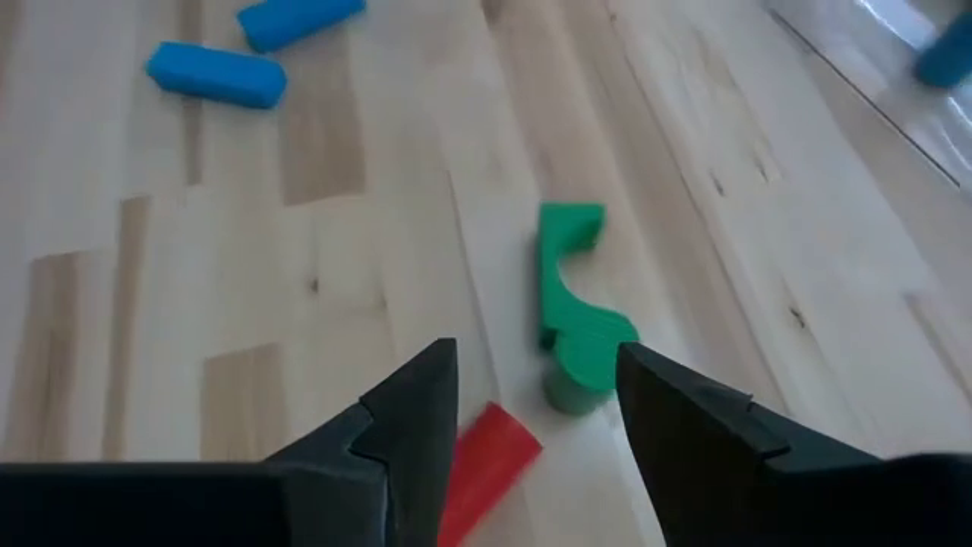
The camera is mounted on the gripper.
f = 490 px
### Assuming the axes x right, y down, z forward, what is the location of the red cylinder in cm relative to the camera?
[0.0, 6.6, 18.6]

